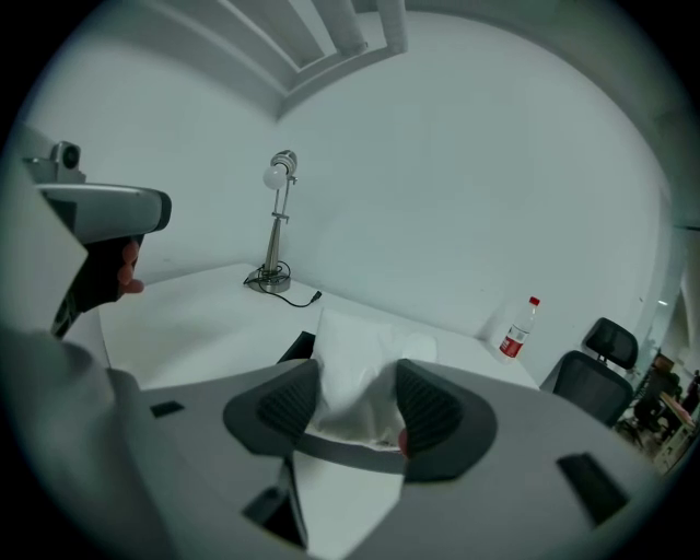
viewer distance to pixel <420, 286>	53 centimeters
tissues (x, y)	<352, 356>
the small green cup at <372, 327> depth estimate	small green cup not found
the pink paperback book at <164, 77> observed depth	not visible
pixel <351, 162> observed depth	51 centimeters
